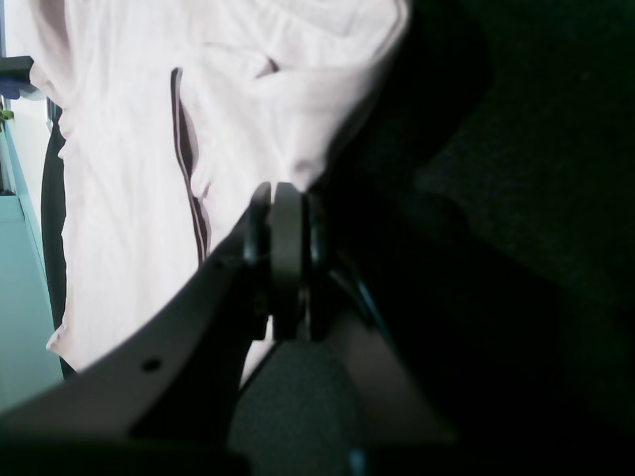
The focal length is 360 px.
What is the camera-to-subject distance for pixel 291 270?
8.9 cm

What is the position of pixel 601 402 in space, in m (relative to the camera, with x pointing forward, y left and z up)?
(0.083, -0.062, -0.036)

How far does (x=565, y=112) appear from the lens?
0.08 metres

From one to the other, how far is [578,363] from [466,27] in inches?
3.34

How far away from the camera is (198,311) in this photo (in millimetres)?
69

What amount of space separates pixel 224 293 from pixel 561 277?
0.08m

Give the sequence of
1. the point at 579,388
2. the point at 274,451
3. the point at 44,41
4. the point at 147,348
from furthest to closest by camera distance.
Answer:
the point at 44,41, the point at 274,451, the point at 579,388, the point at 147,348

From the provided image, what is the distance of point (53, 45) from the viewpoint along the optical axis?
0.28 meters

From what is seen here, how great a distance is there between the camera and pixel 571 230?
3.30 inches

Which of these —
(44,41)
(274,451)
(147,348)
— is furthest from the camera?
(44,41)

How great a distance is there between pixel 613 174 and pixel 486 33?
43mm

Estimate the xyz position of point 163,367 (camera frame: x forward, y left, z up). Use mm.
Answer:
(56, 24, -21)

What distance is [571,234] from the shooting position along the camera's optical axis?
0.275 ft

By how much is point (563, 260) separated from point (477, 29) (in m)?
0.06

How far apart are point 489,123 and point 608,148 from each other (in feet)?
0.08

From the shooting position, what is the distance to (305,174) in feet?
0.37

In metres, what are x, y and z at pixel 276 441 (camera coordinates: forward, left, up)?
(0.179, 0.021, -0.102)

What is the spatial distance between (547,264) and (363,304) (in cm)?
4.7

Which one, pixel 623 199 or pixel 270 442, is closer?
pixel 623 199

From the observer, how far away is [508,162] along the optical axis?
0.298 feet

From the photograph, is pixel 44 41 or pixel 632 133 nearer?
pixel 632 133

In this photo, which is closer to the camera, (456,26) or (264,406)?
(456,26)

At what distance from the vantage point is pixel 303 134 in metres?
0.11
